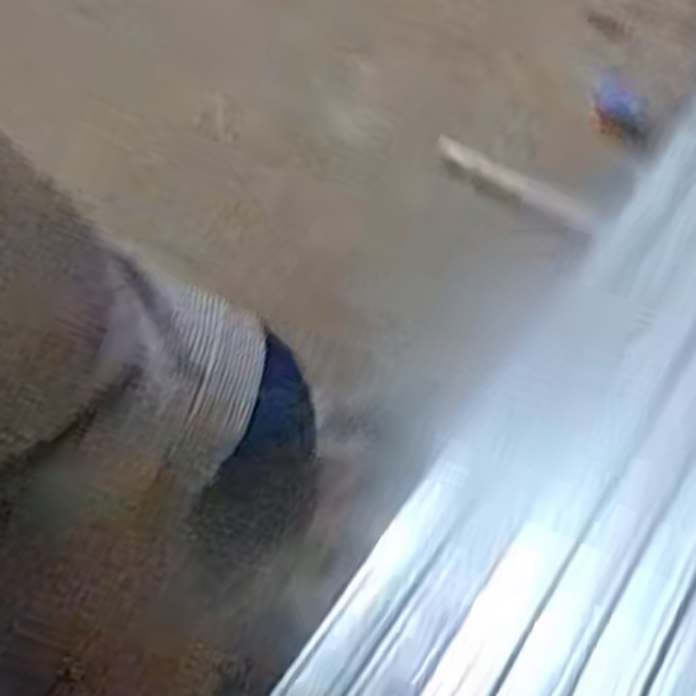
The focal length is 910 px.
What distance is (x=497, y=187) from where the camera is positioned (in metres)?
1.033

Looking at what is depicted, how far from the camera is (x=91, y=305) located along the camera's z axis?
13.28 inches

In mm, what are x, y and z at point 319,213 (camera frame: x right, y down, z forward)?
(-33, -160, 1071)

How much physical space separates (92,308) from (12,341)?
29 mm

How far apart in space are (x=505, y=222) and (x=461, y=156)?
93mm

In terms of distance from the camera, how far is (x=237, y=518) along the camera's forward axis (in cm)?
57.4

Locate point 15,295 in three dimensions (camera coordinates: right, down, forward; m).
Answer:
(-0.116, -0.019, 0.325)

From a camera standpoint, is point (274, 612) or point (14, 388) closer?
point (14, 388)

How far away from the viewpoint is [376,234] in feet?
3.488

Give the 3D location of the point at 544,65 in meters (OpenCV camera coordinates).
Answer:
(0.288, -0.414, 1.287)

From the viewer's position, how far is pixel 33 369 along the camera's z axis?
1.088ft

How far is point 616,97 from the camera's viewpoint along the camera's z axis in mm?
1224

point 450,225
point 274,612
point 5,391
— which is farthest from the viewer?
point 450,225

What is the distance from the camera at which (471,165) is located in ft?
3.389

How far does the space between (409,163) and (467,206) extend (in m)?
0.084

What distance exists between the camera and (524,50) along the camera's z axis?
51.23 inches

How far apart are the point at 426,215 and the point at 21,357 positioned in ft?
2.546

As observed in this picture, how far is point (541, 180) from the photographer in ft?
3.420

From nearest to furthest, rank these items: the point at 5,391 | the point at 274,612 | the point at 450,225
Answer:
1. the point at 5,391
2. the point at 274,612
3. the point at 450,225

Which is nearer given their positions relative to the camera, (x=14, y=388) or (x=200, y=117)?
(x=14, y=388)

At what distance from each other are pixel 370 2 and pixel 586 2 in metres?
0.327

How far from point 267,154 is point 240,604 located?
59.3cm

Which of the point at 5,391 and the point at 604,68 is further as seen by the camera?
the point at 604,68
